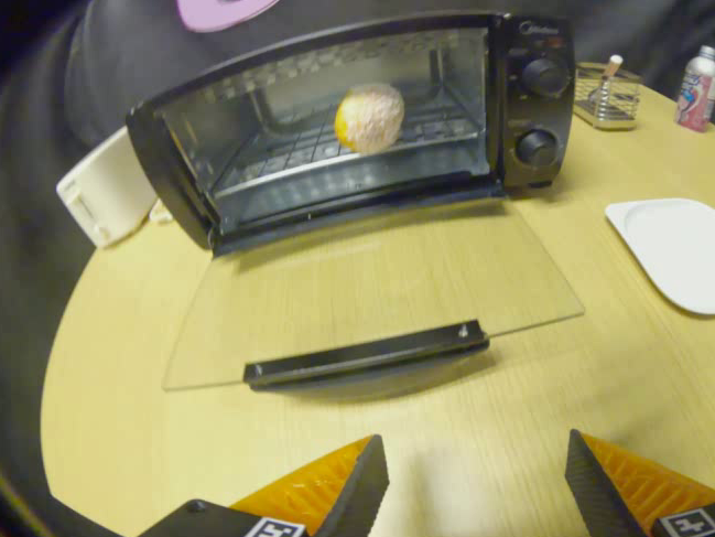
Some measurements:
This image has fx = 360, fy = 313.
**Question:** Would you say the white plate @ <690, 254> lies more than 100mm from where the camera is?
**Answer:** Yes.

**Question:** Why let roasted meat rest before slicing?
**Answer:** Resting helps the meat keep its juices when it is cut.

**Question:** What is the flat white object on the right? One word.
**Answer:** Plate.

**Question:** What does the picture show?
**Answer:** A gripper faces an open toaster oven with a roundish pale and yellow item inside, on a light wooden table with a few other items around.

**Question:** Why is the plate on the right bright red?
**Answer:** The plate on the right is white, not red.

